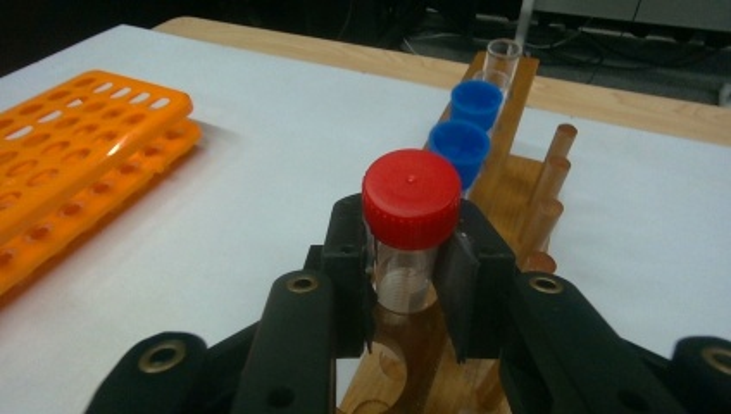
- distance from camera to the point at (585, 131) (centimeters)? Just the number.
= 29.9
- distance from camera to the point at (159, 221) (centimeters)? Just the number.
= 26.1
- distance from camera to the point at (704, 149) (centimeters)? Just the number.
= 27.6
- distance from camera to the point at (128, 95) (centimeters)? Just the number.
= 29.0
- distance from camera to the point at (269, 228) (centimeters)? Just the number.
= 25.0
- distance from camera to the point at (81, 345) (centimeters)? Just the number.
= 20.1
